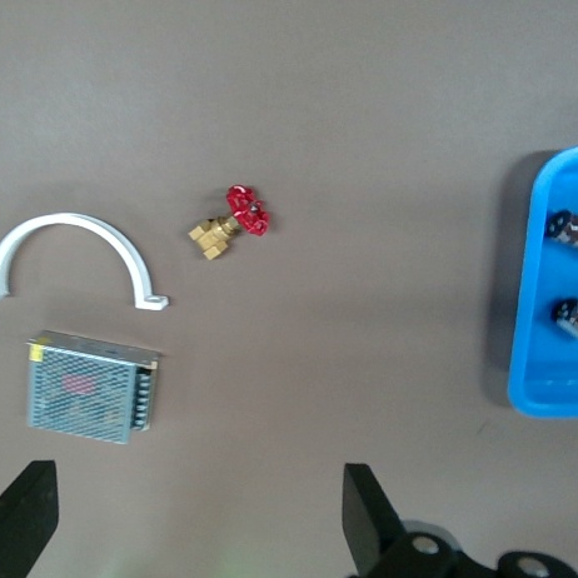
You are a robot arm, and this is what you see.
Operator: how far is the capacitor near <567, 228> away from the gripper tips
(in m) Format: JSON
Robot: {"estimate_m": 0.436}
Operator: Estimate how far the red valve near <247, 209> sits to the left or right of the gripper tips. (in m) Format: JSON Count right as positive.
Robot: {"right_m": 0.025}
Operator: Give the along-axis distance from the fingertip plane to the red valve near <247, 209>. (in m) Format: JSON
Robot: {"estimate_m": 0.287}
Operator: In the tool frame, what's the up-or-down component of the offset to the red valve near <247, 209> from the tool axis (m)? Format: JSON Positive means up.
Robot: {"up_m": 0.124}
